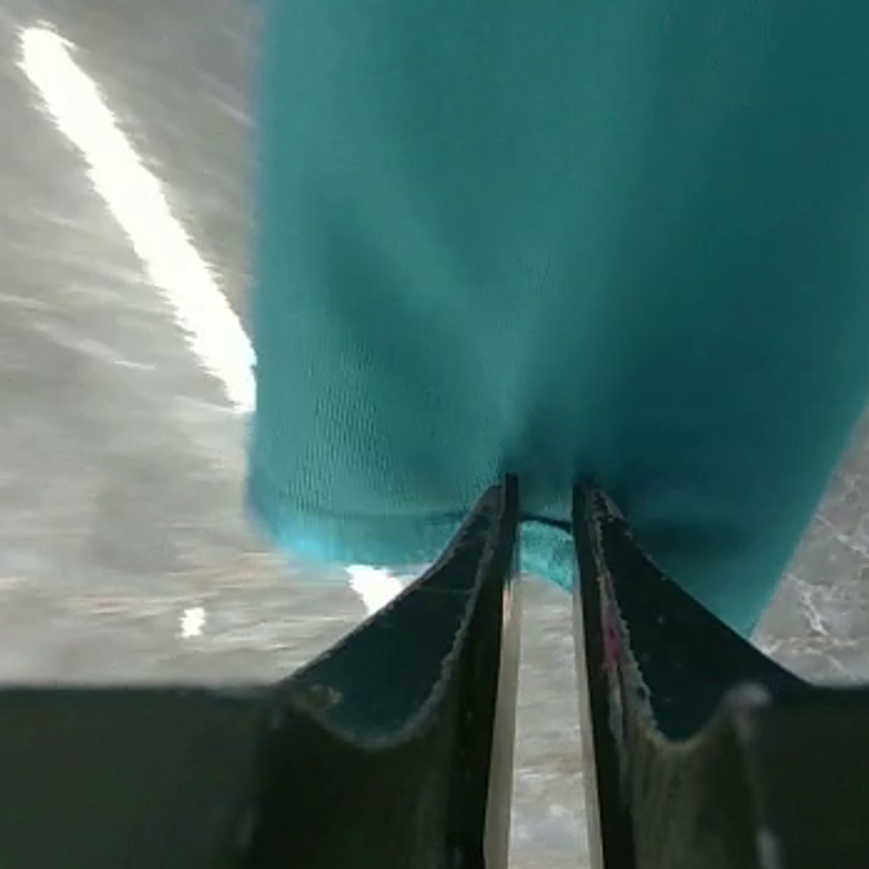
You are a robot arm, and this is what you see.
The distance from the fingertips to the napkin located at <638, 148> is 2 inches.
